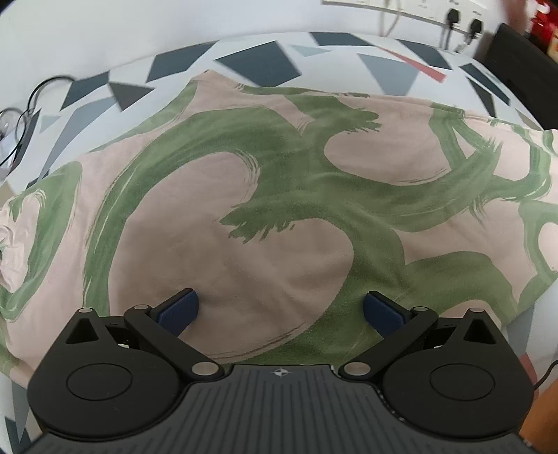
Input: If I'm looking through this camera, how far away is the spot at column 117, row 97?
Output: It's about 275 mm away.
Input: Compute the depth of the spot at column 367, row 274 in camera coordinates.
Output: Close to 156 mm.
Input: distance camera the pink garment at pixel column 279, row 217
If it isn't there, say skip.
Output: It's about 175 mm away.
